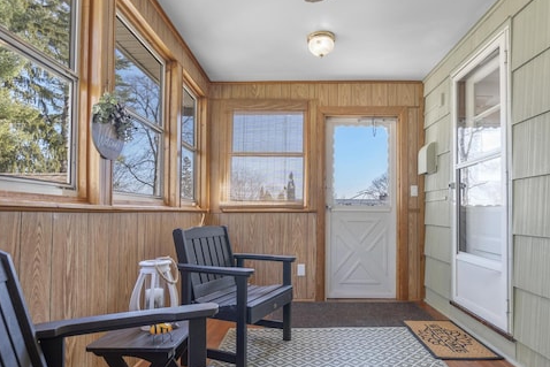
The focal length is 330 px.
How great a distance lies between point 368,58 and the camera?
321 centimetres

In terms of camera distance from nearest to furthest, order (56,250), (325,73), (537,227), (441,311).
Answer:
(56,250)
(537,227)
(441,311)
(325,73)

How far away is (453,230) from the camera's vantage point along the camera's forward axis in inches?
112

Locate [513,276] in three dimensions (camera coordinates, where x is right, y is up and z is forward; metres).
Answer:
(1.54, -0.60, 1.99)

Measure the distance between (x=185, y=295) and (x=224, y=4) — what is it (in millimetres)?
2044

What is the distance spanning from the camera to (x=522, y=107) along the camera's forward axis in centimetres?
199

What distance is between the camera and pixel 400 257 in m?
3.56

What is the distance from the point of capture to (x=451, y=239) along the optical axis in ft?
9.45

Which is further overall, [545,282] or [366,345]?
[366,345]

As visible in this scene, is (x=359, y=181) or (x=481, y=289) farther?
(x=359, y=181)

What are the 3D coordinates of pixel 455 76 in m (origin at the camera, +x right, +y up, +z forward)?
(1.63, 0.96, 2.94)

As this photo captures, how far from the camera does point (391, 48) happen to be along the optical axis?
302cm

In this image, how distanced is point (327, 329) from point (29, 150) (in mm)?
2369

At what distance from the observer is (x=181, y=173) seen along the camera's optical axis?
3.07 m

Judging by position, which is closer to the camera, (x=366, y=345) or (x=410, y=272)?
(x=366, y=345)

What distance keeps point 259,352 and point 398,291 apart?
1.95 m

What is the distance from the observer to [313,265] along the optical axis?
3654mm

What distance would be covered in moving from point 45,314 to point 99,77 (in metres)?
1.17

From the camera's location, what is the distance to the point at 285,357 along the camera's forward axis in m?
2.22

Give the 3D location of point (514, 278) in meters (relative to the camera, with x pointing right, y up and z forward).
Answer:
(1.54, -0.61, 1.98)

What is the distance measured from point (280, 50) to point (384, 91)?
52.9 inches

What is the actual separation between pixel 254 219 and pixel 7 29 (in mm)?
2674

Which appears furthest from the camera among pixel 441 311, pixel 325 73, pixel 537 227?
pixel 325 73
